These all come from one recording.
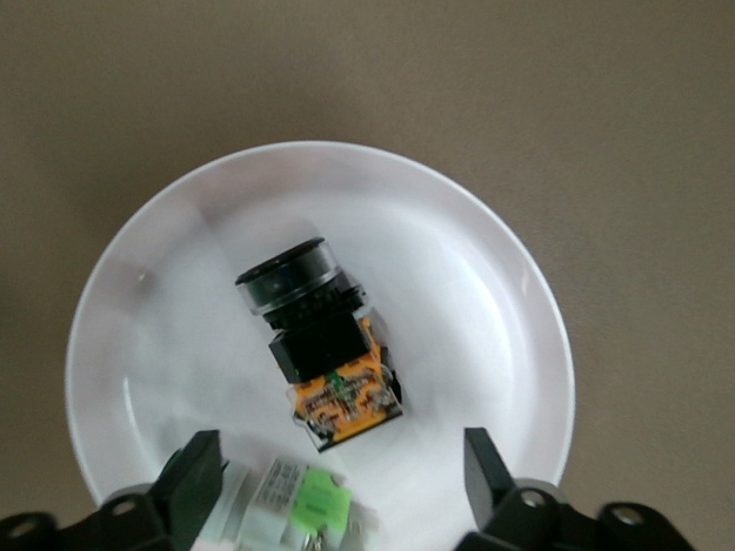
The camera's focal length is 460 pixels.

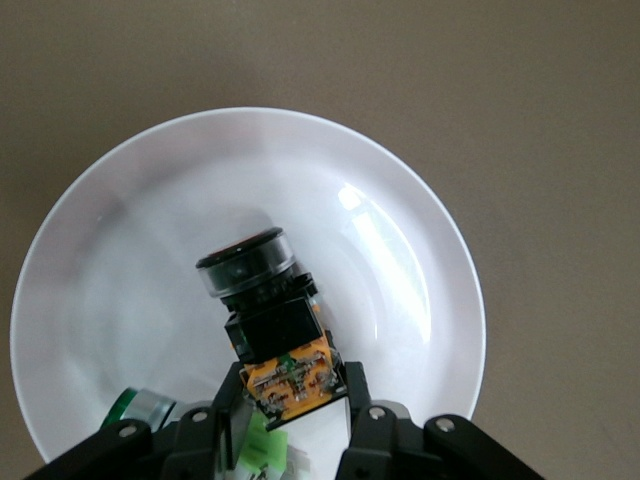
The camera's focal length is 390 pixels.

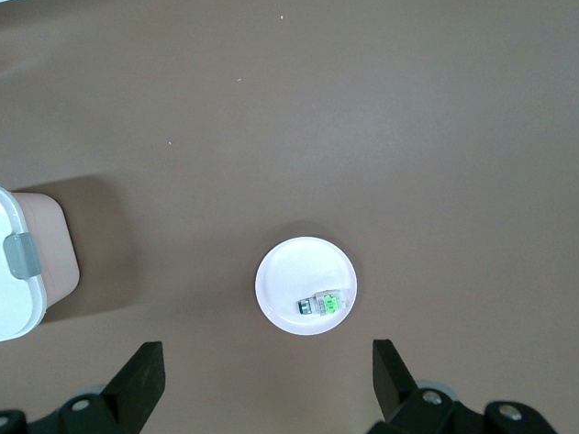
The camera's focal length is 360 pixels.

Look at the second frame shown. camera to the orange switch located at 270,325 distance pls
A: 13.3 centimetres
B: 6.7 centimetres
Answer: A
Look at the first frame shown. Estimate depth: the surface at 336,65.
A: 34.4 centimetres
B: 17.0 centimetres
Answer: B
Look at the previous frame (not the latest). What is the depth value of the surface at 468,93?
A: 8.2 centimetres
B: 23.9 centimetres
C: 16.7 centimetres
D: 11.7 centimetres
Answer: C
